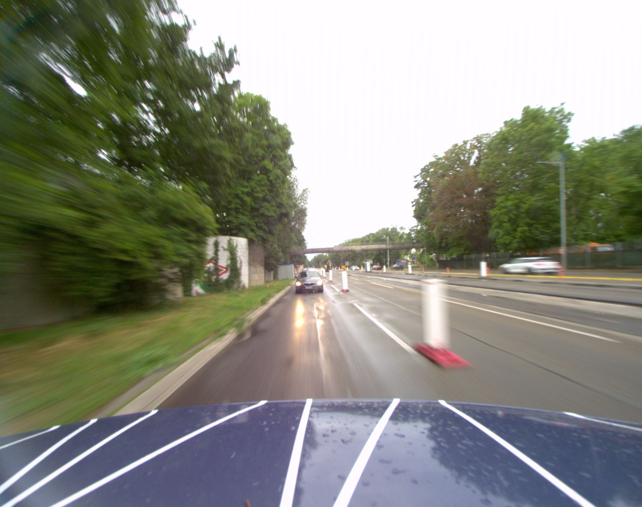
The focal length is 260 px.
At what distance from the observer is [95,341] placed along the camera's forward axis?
5.12m

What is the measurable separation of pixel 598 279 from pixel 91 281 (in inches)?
1019

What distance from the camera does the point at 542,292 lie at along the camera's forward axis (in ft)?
38.3

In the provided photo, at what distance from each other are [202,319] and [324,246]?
156 feet

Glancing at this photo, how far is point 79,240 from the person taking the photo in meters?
6.38

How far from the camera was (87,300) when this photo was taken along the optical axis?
20.9 ft

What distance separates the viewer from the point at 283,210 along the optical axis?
2361 centimetres

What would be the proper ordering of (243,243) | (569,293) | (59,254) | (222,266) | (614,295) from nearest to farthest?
(59,254), (614,295), (569,293), (222,266), (243,243)

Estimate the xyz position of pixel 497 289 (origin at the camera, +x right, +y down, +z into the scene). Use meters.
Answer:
(8.94, 1.87, 13.48)

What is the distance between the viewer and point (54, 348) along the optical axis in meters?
4.48

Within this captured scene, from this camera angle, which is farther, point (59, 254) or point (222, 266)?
point (222, 266)

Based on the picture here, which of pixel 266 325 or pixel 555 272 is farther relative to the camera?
pixel 555 272

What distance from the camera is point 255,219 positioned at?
74.7ft

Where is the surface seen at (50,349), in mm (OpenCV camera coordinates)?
(-4974, 1753, 4403)

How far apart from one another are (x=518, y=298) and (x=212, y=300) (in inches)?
534

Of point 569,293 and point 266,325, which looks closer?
point 266,325

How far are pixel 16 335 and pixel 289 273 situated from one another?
30024 mm

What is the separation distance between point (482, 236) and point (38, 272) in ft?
181

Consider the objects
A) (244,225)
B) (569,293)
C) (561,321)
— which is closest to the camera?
(561,321)

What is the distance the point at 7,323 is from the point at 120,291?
2.52 metres

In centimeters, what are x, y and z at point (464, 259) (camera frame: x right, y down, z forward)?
(2522, 127, 4681)

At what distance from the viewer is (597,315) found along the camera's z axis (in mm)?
7332

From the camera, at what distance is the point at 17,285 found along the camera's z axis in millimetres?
6063
